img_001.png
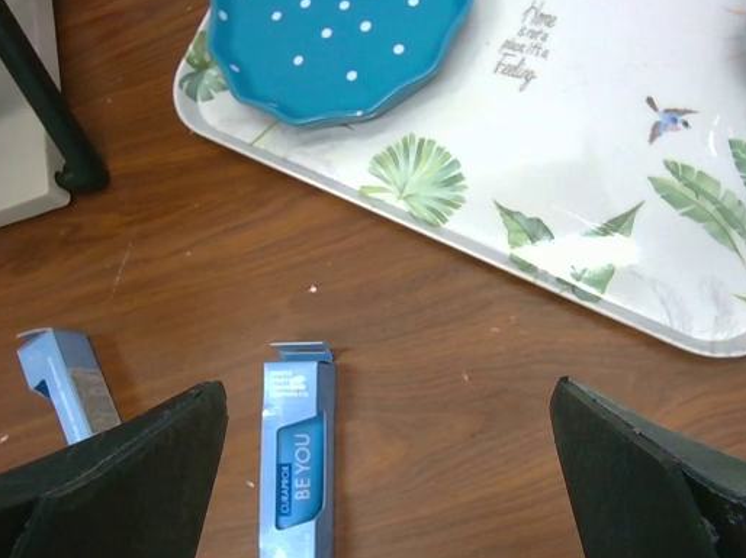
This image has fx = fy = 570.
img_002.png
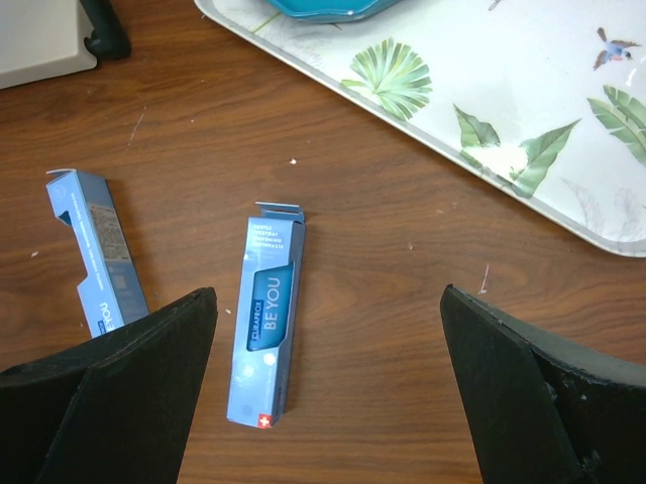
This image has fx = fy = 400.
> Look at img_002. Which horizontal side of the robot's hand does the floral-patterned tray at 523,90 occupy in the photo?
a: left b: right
b
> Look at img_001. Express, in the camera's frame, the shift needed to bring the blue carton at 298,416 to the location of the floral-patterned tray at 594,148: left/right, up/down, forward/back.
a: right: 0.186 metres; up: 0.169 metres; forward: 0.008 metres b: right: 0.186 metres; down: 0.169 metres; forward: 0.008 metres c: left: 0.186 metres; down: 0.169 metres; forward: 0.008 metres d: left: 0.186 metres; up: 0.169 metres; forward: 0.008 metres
a
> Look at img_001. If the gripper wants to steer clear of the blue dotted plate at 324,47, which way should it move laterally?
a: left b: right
b
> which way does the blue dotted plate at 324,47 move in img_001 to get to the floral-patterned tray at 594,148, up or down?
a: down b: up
a
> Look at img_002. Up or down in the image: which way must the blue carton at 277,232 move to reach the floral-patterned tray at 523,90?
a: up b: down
a
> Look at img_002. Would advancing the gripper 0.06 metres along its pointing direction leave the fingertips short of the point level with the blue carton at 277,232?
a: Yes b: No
a
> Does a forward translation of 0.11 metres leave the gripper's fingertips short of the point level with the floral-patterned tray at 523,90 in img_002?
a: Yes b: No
a
